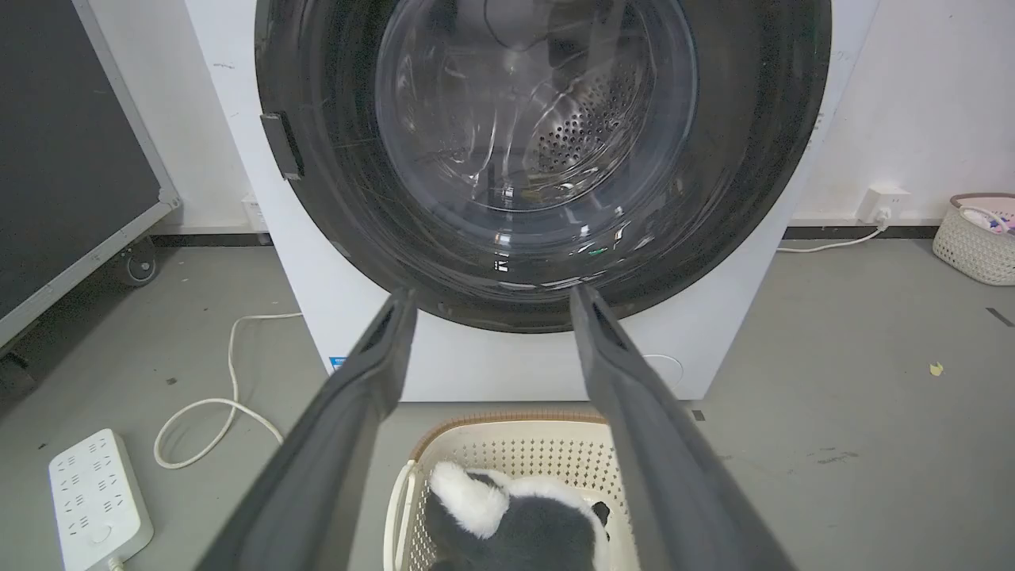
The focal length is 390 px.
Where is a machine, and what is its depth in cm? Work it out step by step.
Pixel: (509, 149)
Endpoints: (258, 200), (796, 200)
Size in pixels = 796 - 258 = 538 px
Real size ≈ 59.0 cm
Depth = focal length · real size / size in pixels = 390 · 59.0 / 538 = 42.8 cm
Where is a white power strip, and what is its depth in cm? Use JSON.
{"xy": [104, 524], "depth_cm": 49.4}
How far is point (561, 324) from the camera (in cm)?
46.9
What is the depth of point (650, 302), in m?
0.442
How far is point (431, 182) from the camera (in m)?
0.441
